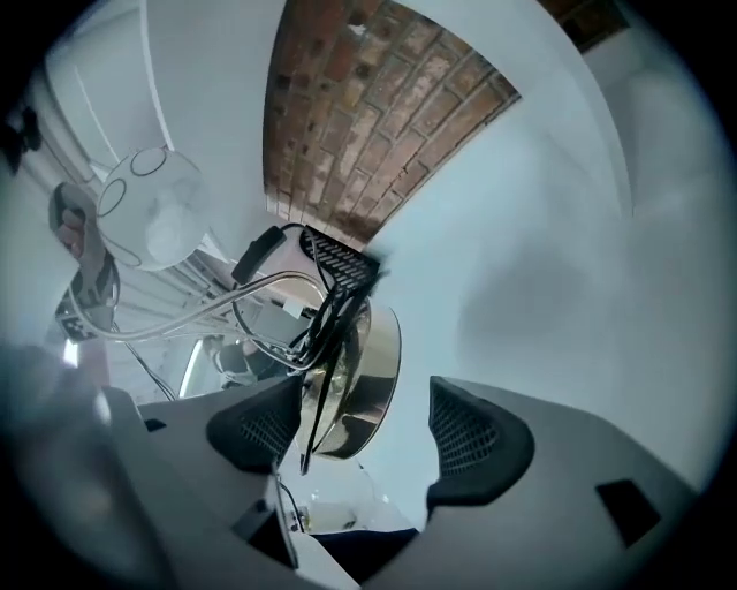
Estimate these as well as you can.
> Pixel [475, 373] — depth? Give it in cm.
17.6 centimetres, roughly.
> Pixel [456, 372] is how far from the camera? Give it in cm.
The depth is 20.0 centimetres.
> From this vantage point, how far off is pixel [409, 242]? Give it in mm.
505 millimetres or so.
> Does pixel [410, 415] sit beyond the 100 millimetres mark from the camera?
yes
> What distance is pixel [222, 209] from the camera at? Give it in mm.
Looks like 351 millimetres.
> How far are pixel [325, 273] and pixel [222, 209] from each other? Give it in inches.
Around 14.2 inches.
